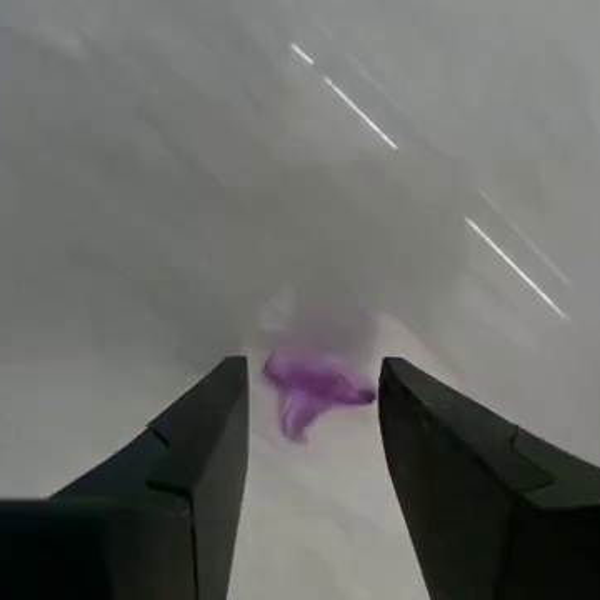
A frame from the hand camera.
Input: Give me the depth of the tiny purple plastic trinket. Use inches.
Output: 4.6
